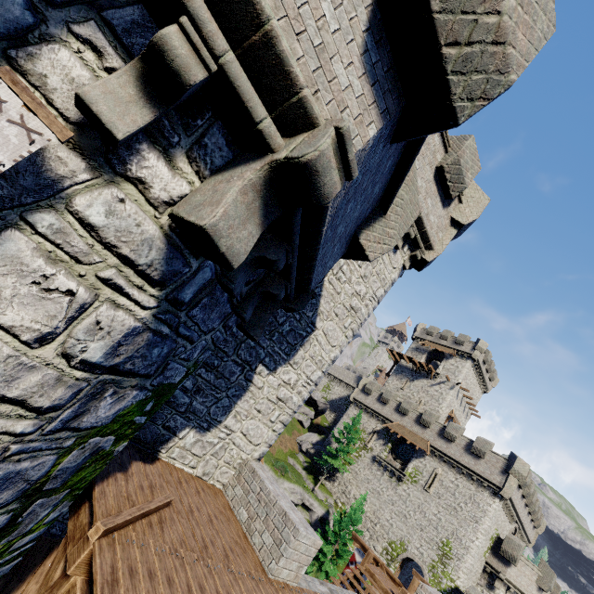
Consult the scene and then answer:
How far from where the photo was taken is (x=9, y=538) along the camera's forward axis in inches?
125

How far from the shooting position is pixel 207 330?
4.01m

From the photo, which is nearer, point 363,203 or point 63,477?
point 63,477

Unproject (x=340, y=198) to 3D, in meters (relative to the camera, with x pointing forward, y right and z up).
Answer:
(3.38, 0.49, 1.12)

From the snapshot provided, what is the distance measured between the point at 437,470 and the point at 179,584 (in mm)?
36374

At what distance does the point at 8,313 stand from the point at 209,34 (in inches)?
88.0

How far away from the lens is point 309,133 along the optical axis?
239 centimetres

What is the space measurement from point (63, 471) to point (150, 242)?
2818mm

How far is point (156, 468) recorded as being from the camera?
6293 millimetres

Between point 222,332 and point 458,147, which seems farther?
point 458,147

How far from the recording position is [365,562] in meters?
12.3

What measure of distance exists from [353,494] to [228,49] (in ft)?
138

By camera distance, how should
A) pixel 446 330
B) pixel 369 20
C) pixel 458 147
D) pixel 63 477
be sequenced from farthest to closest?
1. pixel 446 330
2. pixel 458 147
3. pixel 63 477
4. pixel 369 20

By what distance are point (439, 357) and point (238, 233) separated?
174 ft

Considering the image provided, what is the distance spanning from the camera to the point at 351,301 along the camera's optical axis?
9.57 meters

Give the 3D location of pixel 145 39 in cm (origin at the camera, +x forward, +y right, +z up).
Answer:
(209, -107, 181)

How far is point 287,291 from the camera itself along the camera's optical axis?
4594mm

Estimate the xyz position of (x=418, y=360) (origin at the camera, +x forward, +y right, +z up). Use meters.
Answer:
(49.19, 20.06, -10.53)

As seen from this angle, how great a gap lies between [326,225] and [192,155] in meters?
1.67

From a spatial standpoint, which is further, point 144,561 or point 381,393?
point 381,393

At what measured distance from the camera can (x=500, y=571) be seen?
2788 cm

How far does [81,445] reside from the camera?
3.15 m

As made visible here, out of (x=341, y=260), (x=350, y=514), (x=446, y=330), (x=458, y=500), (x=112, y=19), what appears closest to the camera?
(x=112, y=19)
